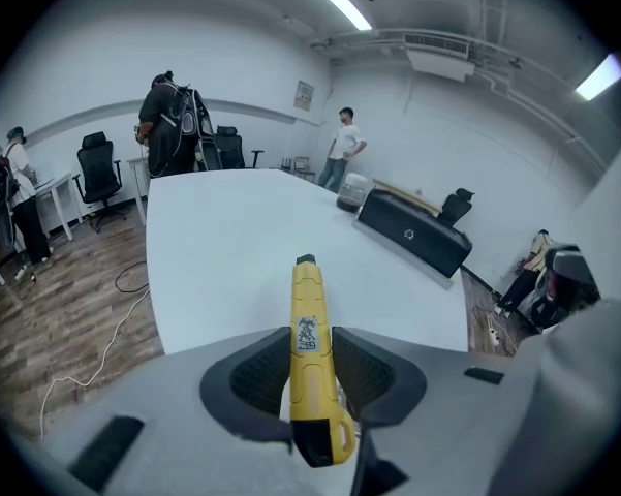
### Compute the depth of point (x=301, y=163) in camera coordinates.
Around 3.104 metres.

### Is point (x=380, y=178) located more distant from the camera compared to point (x=211, y=251)? Answer yes or no.
Yes.

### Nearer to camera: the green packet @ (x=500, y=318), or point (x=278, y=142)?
I don't see any green packet in this image.

### Where in the image do you see any white worktop, and how far from the camera (in meters)?
(x=218, y=247), 0.200 metres

